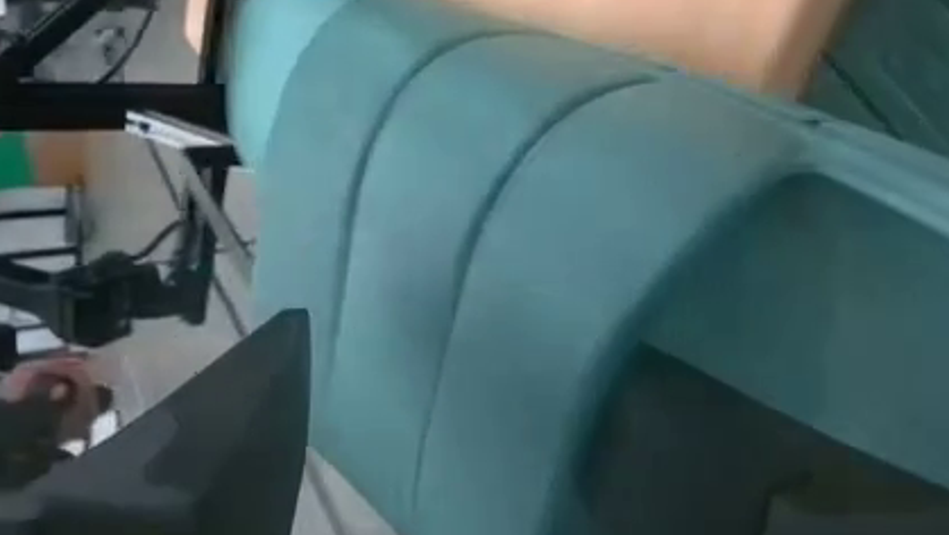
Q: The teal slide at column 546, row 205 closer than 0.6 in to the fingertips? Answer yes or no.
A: No
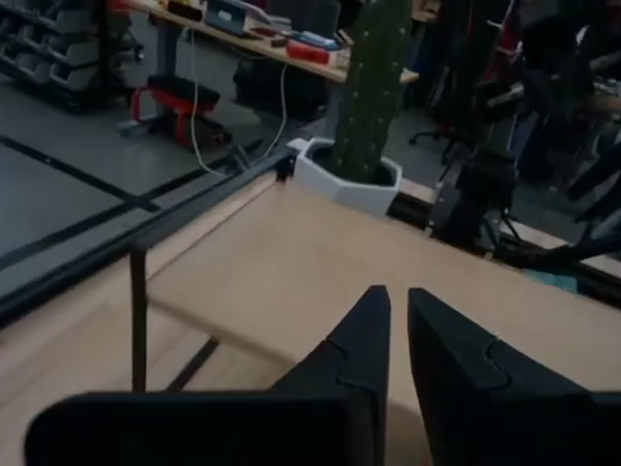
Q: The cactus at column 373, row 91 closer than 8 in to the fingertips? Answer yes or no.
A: No
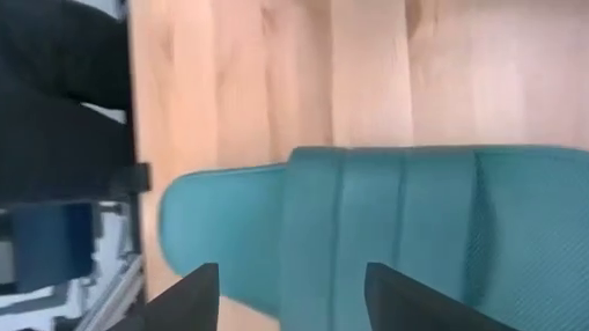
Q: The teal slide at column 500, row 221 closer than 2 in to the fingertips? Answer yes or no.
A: No
